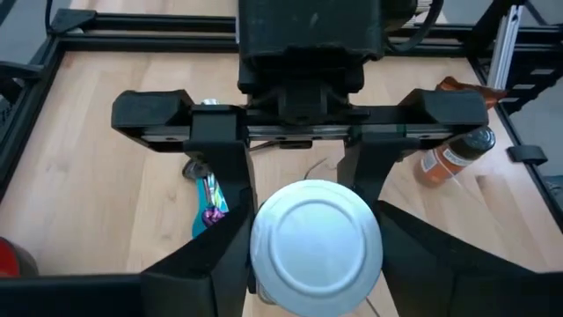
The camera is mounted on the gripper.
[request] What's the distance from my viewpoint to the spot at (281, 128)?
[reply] 15.2 cm, roughly.
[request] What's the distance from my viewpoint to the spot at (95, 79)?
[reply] 43.6 cm, roughly.
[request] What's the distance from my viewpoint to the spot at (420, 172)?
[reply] 40.1 cm, roughly.
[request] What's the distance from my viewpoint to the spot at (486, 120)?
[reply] 13.2 cm, roughly.
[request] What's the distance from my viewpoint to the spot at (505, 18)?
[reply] 46.6 cm, roughly.
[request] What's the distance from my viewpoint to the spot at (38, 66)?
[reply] 40.8 cm, roughly.
